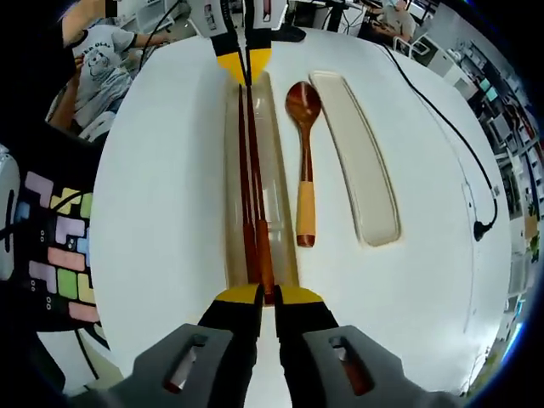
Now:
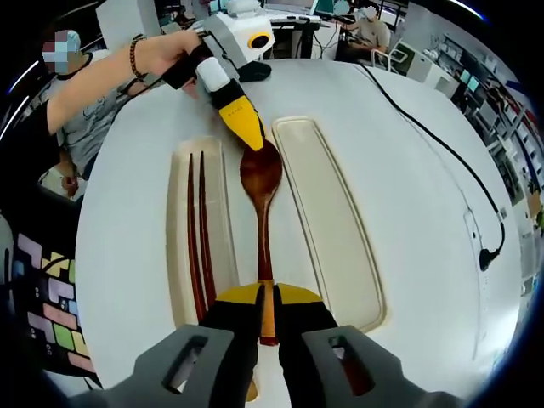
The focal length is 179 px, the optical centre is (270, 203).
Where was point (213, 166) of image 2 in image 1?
[261, 95]
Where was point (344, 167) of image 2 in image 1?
[368, 116]
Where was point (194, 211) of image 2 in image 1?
[244, 125]
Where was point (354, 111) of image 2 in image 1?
[375, 79]
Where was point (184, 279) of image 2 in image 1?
[232, 183]
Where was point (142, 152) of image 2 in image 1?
[182, 84]
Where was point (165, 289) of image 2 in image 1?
[208, 195]
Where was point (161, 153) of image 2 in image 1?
[204, 84]
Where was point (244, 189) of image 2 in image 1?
[289, 115]
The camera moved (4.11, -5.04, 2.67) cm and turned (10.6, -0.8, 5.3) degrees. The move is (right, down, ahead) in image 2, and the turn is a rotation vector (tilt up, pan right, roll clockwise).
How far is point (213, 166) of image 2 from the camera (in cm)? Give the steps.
Match in image 1: (261, 95)
Lens distortion: too large to triangulate
Estimated depth ≈ 18.0 cm
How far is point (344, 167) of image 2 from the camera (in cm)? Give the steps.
Match in image 1: (368, 116)
Lens distortion: too large to triangulate
Estimated depth ≈ 17.9 cm
